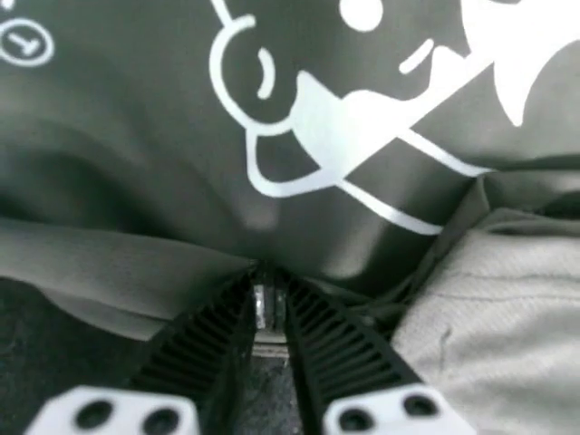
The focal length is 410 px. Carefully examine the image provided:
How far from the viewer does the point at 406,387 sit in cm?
8.0

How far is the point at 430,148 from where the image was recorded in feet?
0.414

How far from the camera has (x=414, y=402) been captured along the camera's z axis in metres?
0.079

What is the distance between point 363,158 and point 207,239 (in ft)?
0.188

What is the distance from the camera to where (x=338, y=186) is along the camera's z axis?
130 mm

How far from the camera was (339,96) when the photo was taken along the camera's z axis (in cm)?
11.9

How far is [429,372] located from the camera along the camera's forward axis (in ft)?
0.426

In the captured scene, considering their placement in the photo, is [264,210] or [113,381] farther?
[264,210]

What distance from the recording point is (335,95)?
0.391ft

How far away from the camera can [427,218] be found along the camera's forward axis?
0.445ft

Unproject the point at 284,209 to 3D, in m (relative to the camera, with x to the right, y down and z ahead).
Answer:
(0.000, -0.001, 0.134)

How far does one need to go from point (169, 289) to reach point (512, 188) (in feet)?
0.364

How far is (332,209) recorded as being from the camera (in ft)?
0.437

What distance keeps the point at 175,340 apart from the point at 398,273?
3.18 inches

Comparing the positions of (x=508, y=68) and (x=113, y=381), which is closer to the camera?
(x=113, y=381)

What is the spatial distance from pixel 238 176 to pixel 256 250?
0.026m

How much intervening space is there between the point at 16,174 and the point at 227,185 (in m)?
0.064

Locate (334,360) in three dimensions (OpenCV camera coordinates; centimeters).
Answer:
(1.1, 3.3, 9.1)

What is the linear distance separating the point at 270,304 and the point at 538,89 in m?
0.103

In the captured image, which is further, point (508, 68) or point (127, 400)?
point (508, 68)

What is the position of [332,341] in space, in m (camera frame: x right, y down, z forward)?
(0.011, 0.030, 0.096)
